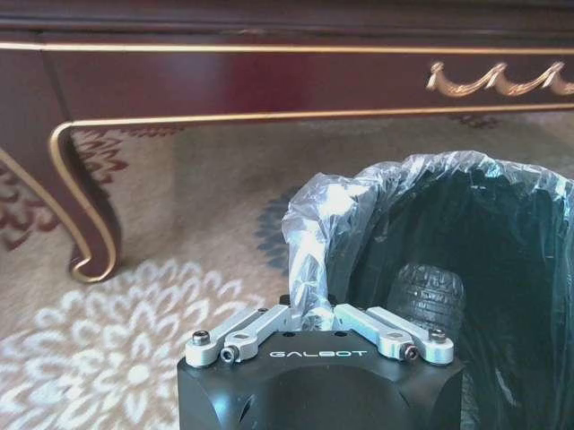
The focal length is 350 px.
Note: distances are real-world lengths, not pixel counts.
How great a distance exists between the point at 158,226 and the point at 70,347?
0.962ft

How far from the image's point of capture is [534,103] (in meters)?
0.615

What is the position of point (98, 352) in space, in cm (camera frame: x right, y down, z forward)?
(-30.3, 20.9, 55.5)

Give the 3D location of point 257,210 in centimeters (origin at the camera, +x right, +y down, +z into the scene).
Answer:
(-7.5, -2.3, 84.0)

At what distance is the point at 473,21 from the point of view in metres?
0.480

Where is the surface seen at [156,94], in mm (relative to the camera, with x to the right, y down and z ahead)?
(-171, -163, 452)

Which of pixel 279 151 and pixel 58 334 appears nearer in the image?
pixel 58 334

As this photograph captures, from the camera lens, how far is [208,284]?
669 mm

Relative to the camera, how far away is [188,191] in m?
0.874

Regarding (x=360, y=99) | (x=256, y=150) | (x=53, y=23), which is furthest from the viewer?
(x=256, y=150)

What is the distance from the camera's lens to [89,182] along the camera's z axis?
21.41 inches

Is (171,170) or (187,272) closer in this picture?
(187,272)

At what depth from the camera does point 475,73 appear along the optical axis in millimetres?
546

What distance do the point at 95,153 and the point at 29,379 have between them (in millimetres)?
629

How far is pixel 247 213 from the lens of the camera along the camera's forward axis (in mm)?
828

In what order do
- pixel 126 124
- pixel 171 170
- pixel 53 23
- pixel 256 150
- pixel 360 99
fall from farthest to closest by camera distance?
1. pixel 256 150
2. pixel 171 170
3. pixel 360 99
4. pixel 126 124
5. pixel 53 23

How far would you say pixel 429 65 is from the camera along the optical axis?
51.7 centimetres

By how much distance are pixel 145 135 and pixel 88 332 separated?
0.660 m

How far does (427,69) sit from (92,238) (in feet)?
1.952

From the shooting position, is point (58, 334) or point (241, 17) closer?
point (241, 17)

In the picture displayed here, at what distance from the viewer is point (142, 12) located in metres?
0.385

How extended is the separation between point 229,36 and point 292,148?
64.6cm

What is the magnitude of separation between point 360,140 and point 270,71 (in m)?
0.720
